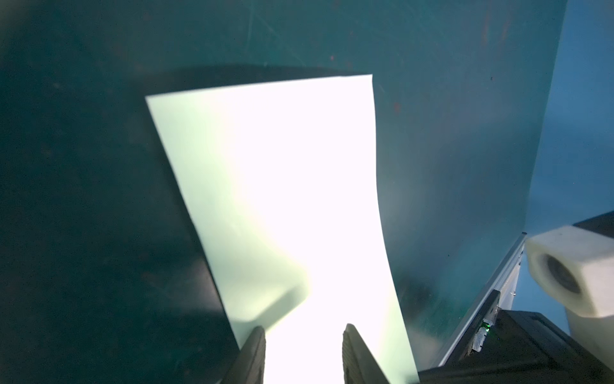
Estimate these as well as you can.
> What's the distance to the surface at <267, 18> from the camera position (cm)?
7.3 centimetres
> What's the distance to the paper plane at pixel <282, 182> from the camera position (cm)?
8.8 centimetres
> What's the distance to the surface at <430, 117> from the camera position (cm)?
14.8 centimetres
> What's the distance to the surface at <466, 88> from the camera position (cm)?
17.4 centimetres
> What's the distance to the surface at <185, 58> from the camera position (cm)?
6.2 centimetres
> What's the distance to the surface at <389, 41> from the camera position (cm)?
11.0 centimetres
> How do the surface at <465, 138> and the surface at <493, 278> compare, which is closer to the camera?
The surface at <465, 138>
